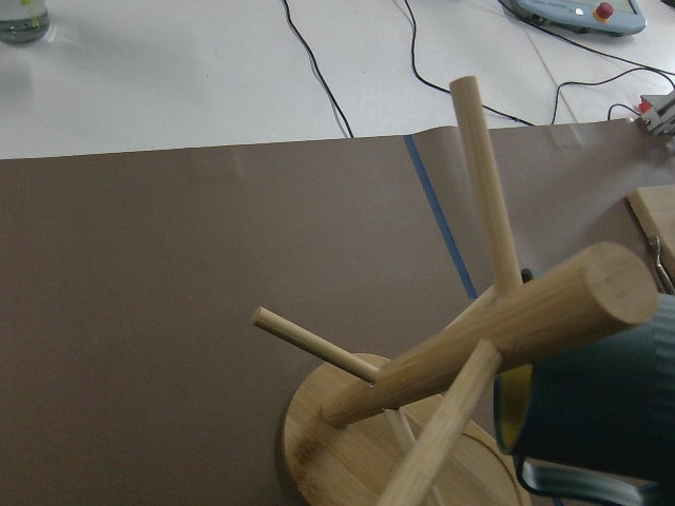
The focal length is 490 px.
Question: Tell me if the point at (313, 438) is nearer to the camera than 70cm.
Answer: yes

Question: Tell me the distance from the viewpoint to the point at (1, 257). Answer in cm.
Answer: 36.1cm

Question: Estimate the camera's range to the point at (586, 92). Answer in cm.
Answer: 84.1cm

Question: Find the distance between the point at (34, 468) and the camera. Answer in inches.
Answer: 12.4in

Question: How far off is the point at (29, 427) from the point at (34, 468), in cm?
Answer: 2.7cm

